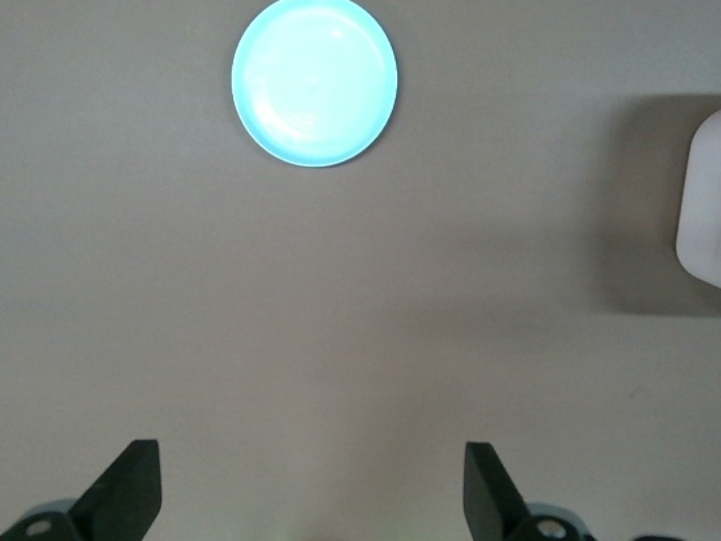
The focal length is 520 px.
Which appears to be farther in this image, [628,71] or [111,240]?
[111,240]

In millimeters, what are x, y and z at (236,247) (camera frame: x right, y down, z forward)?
(-152, -28, 630)

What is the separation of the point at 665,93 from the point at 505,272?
266 millimetres

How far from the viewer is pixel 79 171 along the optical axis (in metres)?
0.61

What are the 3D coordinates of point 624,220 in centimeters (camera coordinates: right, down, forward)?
(31.3, -5.9, 62.0)

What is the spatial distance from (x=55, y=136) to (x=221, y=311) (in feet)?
0.94

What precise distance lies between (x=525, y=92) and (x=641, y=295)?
0.28 meters

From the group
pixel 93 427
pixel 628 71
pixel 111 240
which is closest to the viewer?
pixel 628 71

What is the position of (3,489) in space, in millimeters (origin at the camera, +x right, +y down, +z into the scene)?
(-502, 308, 700)

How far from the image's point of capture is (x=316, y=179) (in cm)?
61.3

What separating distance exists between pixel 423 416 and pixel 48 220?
0.53 m

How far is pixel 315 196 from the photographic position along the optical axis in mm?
617

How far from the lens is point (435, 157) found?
1.995 feet

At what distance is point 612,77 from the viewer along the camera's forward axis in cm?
58.9

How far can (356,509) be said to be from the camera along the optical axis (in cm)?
70.0

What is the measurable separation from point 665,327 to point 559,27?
38.1 cm

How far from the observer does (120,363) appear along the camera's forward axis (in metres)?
0.66

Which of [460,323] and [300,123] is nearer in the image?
[300,123]

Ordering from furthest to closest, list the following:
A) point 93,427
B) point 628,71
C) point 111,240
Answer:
point 93,427, point 111,240, point 628,71

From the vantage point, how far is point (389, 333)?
0.65 metres

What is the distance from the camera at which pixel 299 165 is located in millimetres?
609

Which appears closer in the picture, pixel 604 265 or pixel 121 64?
pixel 121 64

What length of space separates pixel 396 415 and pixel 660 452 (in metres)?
0.35
